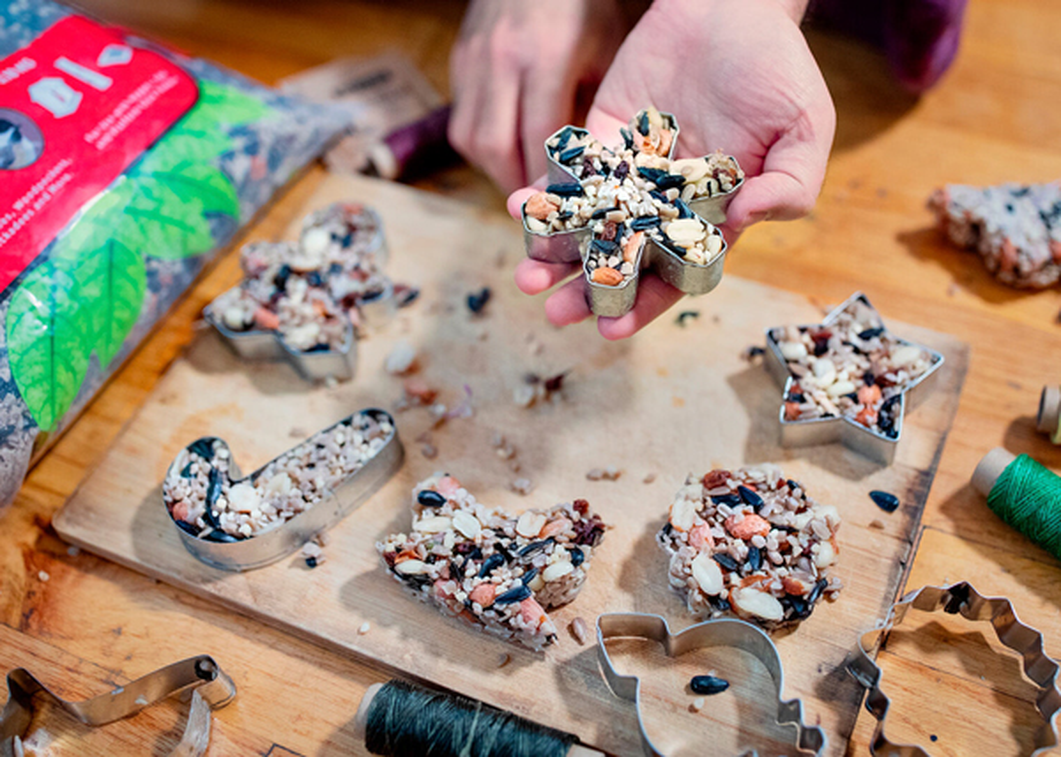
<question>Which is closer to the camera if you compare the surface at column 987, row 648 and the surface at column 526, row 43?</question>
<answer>surface at column 987, row 648</answer>
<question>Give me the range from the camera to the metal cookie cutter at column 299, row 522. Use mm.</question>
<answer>398</answer>
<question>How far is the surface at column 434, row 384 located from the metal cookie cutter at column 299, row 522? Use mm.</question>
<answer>75</answer>
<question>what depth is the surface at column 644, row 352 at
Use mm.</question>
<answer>446</answer>
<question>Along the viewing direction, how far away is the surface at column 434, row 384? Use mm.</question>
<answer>446</answer>
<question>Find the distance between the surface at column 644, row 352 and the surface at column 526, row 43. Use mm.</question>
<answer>122</answer>
